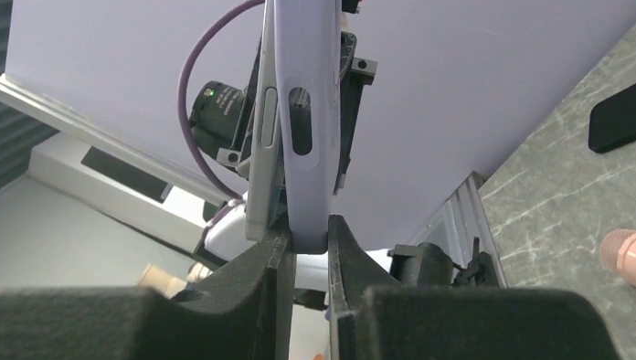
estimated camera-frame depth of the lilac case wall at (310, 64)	95 mm
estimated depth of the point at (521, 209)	561 mm
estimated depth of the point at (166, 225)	3363 mm
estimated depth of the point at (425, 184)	759 mm
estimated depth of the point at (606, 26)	560 mm
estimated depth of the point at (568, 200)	483 mm
